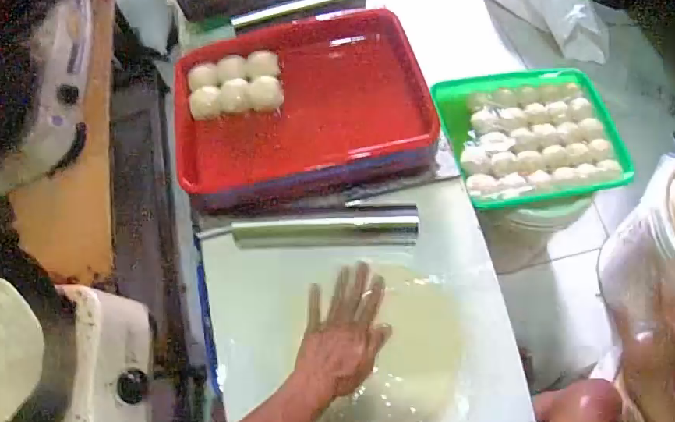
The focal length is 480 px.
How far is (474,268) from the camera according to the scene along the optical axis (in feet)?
2.047

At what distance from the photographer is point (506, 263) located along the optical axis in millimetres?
1118

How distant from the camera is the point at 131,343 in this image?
0.594 metres

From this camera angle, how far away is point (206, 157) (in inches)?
27.49

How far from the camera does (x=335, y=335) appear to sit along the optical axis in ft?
1.914

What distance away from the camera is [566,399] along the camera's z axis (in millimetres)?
549

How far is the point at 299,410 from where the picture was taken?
0.465m

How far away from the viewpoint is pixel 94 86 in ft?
2.835

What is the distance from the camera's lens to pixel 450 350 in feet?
1.903
